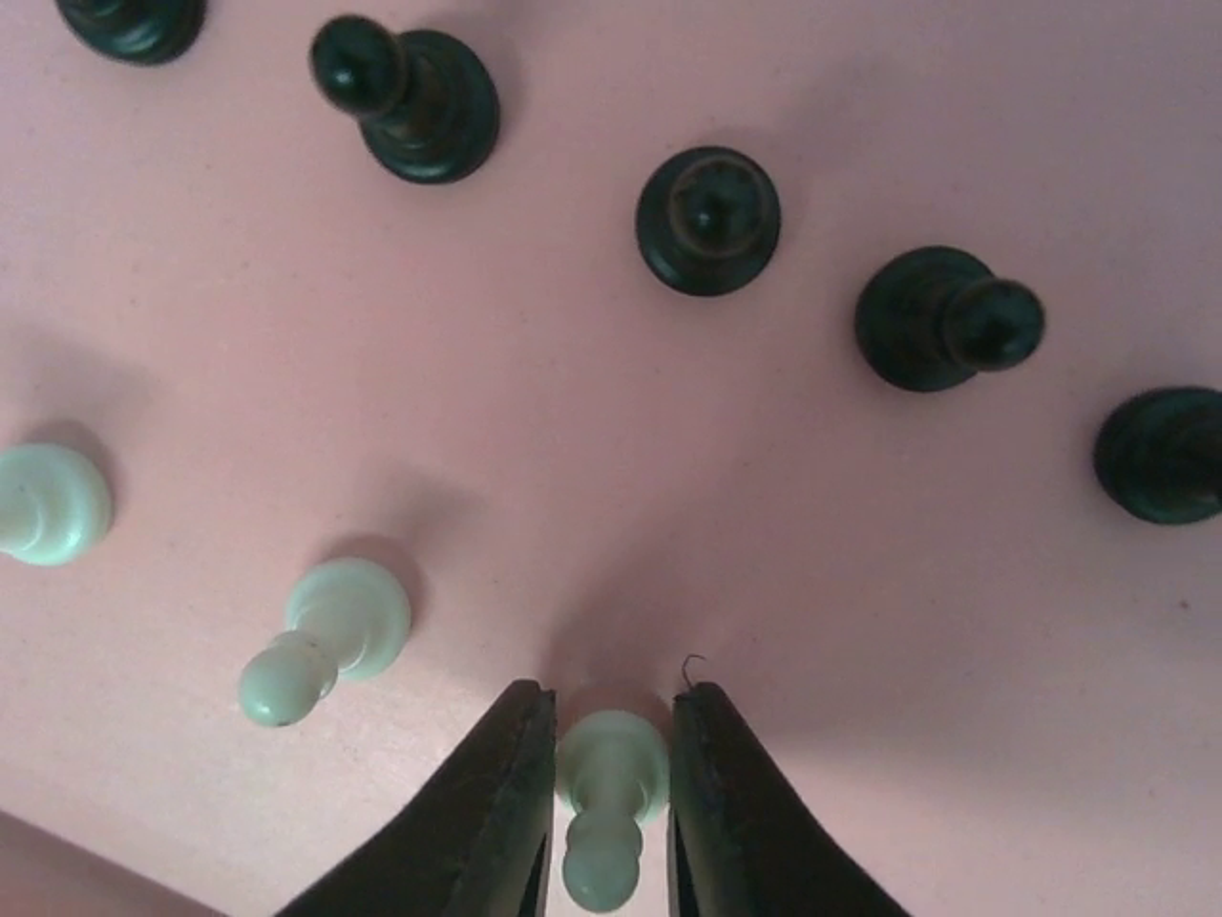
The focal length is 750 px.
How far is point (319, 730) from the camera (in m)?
0.102
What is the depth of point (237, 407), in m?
0.094
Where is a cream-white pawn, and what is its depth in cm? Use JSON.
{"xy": [52, 491], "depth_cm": 9.2}
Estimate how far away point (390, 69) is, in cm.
6.4
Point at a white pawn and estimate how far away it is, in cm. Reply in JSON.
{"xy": [350, 612], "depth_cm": 9.1}
